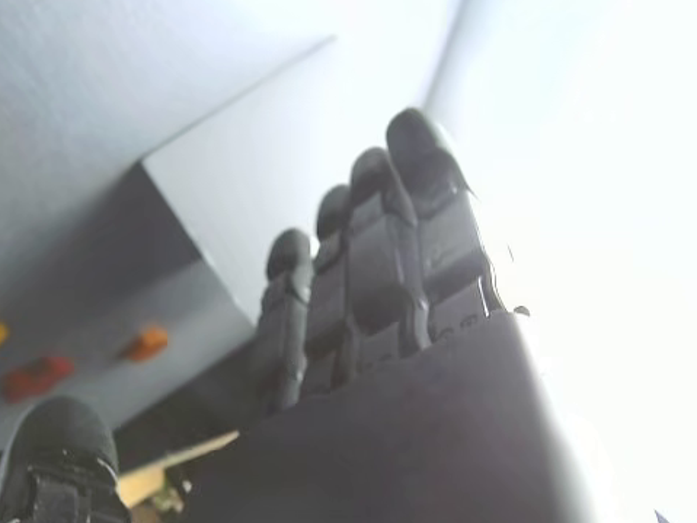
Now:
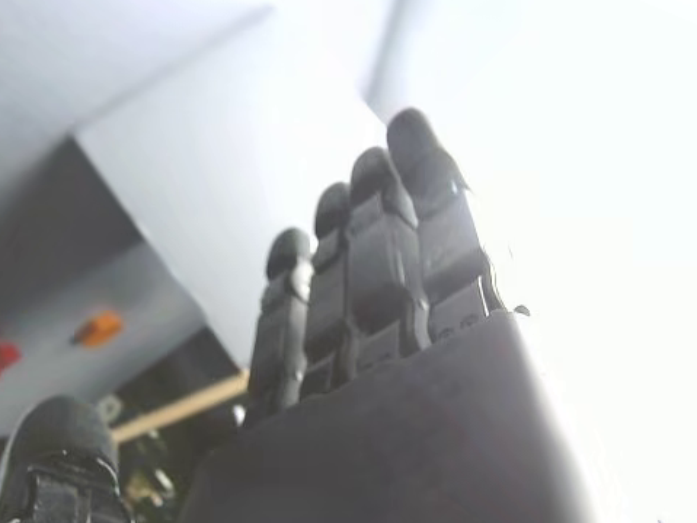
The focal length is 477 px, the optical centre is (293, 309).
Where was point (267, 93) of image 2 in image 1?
[327, 121]
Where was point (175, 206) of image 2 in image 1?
[237, 231]
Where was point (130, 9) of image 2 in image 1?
[202, 43]
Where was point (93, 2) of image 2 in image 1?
[169, 37]
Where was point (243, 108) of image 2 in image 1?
[304, 135]
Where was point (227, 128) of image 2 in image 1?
[289, 155]
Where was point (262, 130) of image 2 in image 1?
[323, 157]
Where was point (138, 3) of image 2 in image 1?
[210, 37]
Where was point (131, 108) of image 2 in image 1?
[197, 136]
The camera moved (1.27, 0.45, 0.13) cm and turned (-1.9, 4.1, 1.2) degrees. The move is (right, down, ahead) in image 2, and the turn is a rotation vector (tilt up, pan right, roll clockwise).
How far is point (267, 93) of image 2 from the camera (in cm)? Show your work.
Match in image 1: (327, 121)
Lens distortion: small
Without the rotation = (327, 121) rotated by (1.9, -4.1, -1.2) degrees = (289, 103)
Disparity in x = 289 − 267 = 22 px
Pixels from centre = 289 − 293 = -4 px
Depth = (focal length × move right − pixels from centre × move ahead) / disparity = (477 × 1.27 − (-4) × 0.13) / 22 = (605.79 − (-0.52)) / 22 = 606.31 / 22 = 27.6 cm
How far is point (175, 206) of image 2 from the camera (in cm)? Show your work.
Match in image 1: (237, 231)
Lens distortion: small
Without the rotation = (237, 231) rotated by (1.9, -4.1, -1.2) degrees = (200, 215)
Disparity in x = 200 − 175 = 25 px
Pixels from centre = 200 − 293 = -93 px
Depth = (focal length × move right − pixels from centre × move ahead) / disparity = (477 × 1.27 − (-93) × 0.13) / 25 = (605.79 − (-12.09)) / 25 = 617.88 / 25 = 24.7 cm
